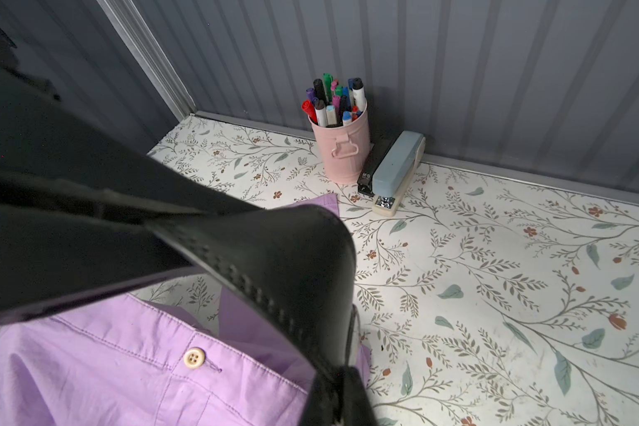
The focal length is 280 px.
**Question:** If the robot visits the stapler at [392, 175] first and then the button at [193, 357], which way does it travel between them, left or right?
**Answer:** Left.

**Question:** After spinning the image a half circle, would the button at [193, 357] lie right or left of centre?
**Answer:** Right.

